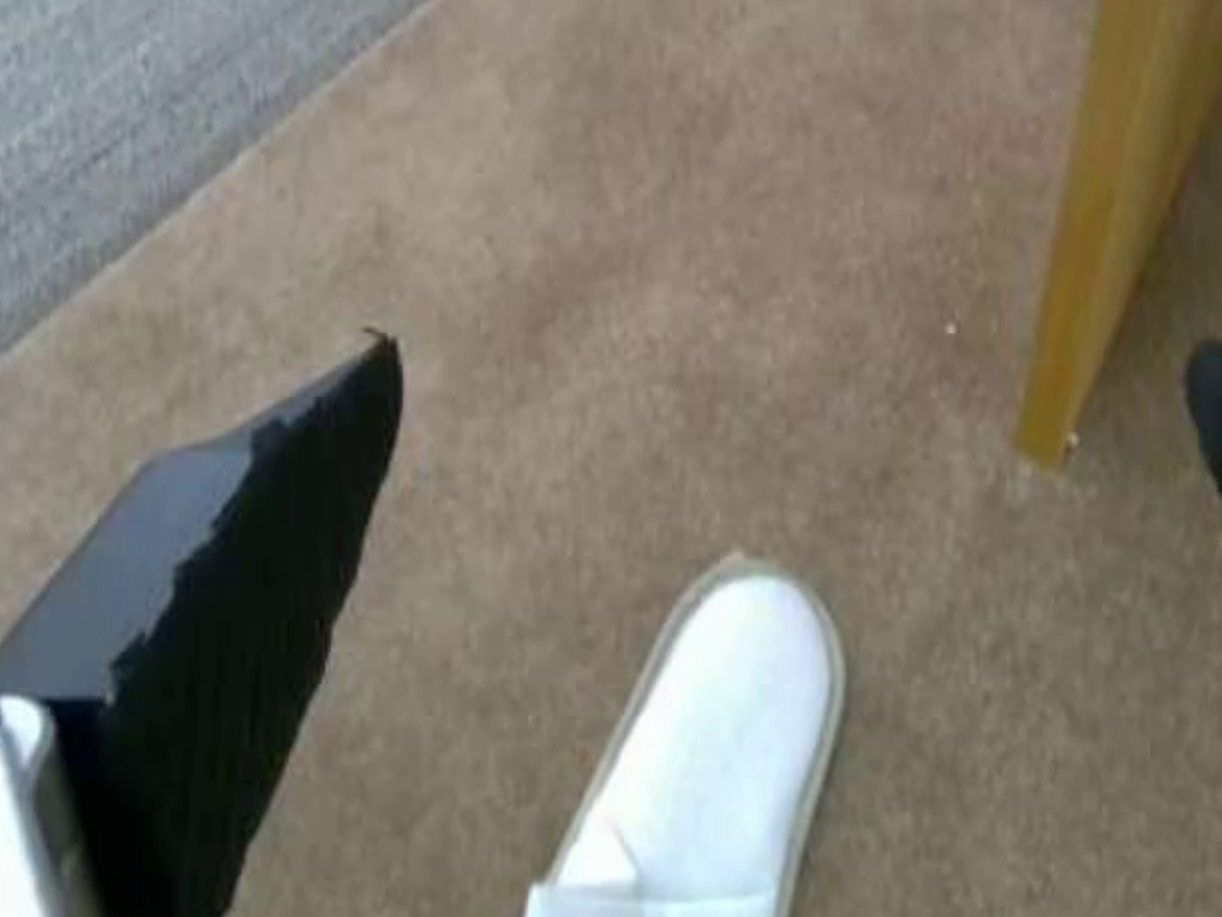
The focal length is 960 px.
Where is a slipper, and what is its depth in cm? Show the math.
Location: (662, 906)
Edges: (597, 773), (800, 856)
Apparent span = sqrt((800 - 597)^2 + (856 - 773)^2) = 219 px
Actual span ≈ 8.7 cm
Depth = focal length * actual span / apparent span = 960 * 8.7 / 219 = 38.1 cm
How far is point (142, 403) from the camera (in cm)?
56.2
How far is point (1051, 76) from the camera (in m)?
0.678
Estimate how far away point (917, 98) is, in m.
0.674
